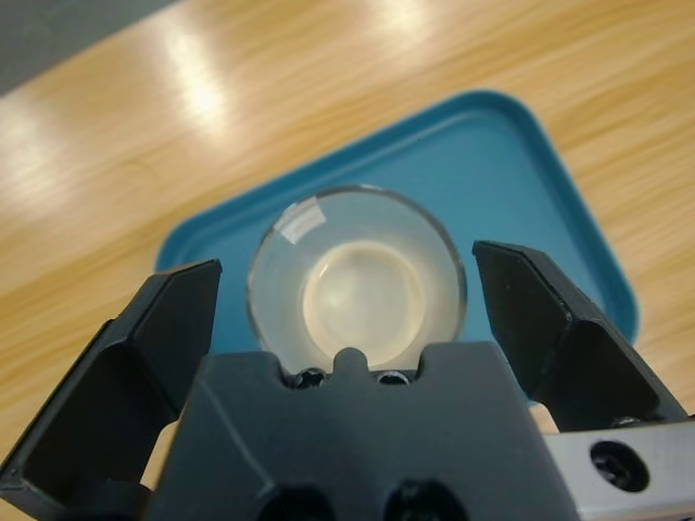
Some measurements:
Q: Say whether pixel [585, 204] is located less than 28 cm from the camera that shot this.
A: yes
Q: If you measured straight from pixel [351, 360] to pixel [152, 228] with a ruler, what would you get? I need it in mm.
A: roughly 201 mm
